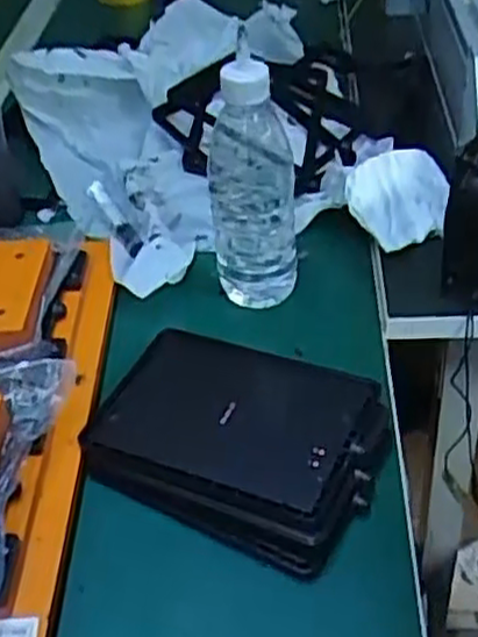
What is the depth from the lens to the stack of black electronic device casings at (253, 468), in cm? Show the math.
Opposite edges: (117, 384), (371, 502)
Actual span across the view ≈ 17.7 cm
Apparent span = sqrt((371 - 117)^2 + (502 - 384)^2) = 280 px
Focal length ≈ 830 px
Depth = focal length * actual span / apparent span = 830 * 17.7 / 280 = 52.5 cm
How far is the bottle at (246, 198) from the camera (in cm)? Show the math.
Opposite edges: (240, 58), (263, 310)
Actual span across the view ≈ 18.3 cm
Apparent span = sqrt((263 - 240)^2 + (310 - 58)^2) = 253 px
Depth = focal length * actual span / apparent span = 830 * 18.3 / 253 = 60.0 cm
